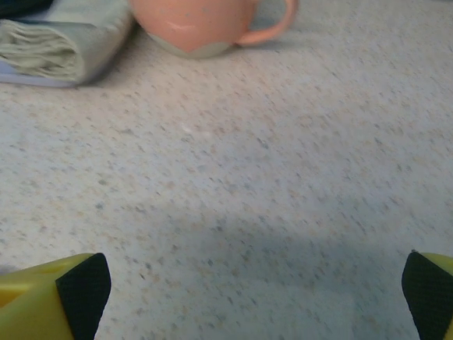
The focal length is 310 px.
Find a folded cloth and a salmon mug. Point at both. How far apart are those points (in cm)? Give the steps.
Folded cloth: at (62, 35), depth ≈ 20.0 cm
Salmon mug: at (202, 5), depth ≈ 21.4 cm
Gap across the image ≈ 9.4 cm
Depth gap = 21.4 - 20.0 = 1.4 cm
Distance = √(gap across the image² + depth gap²) = √(9.4² + 1.4²) = 9.5 cm
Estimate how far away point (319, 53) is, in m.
0.29
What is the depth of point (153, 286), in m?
0.16
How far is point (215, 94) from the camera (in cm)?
24.8
